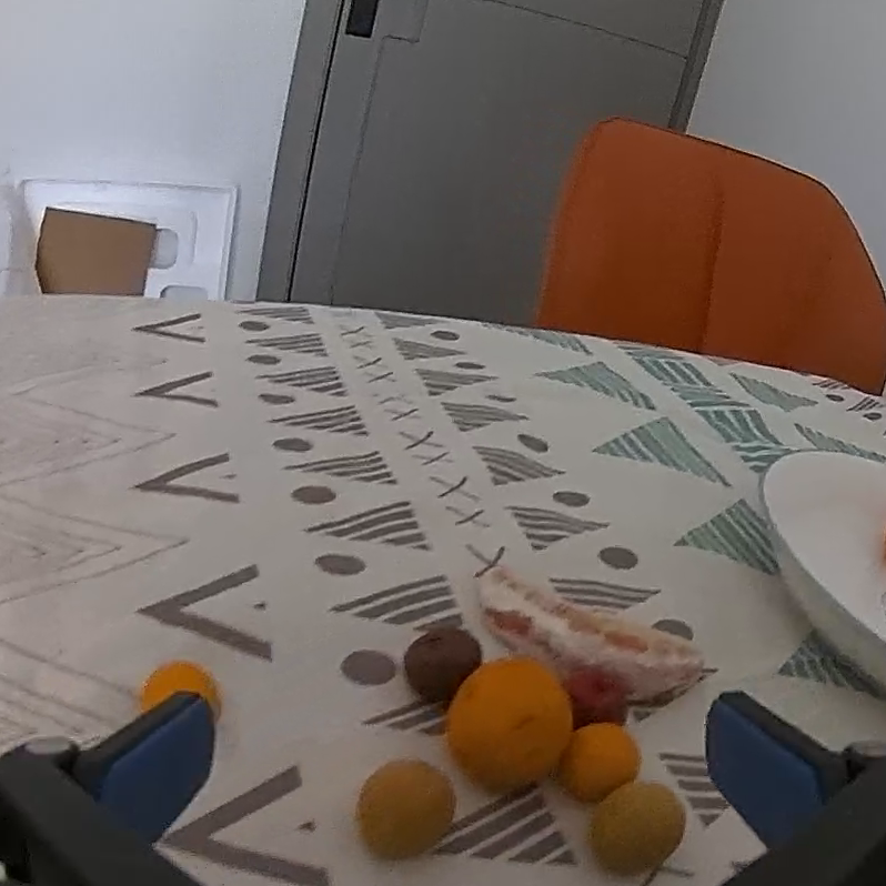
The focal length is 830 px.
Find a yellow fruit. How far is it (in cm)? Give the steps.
Position in the image: (408, 799)
Edges: (356, 809), (453, 809)
Size in the image = 453 - 356 = 97 px
Physical size ~ 2.5 cm
Distance = focal length * physical size / size in the image = 830 * 2.5 / 97 = 21.4 cm
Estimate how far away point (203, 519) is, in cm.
30.9
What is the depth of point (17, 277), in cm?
136.1
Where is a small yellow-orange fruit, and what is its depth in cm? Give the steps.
Position in the image: (598, 759)
Edges: (561, 782), (632, 737)
Size in the image = sqrt((632 - 561)**2 + (782 - 737)**2) = 84 px
Physical size ~ 2.5 cm
Distance = focal length * physical size / size in the image = 830 * 2.5 / 84 = 24.7 cm
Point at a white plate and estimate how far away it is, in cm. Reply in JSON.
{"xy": [827, 503], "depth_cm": 40.4}
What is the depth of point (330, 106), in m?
1.521
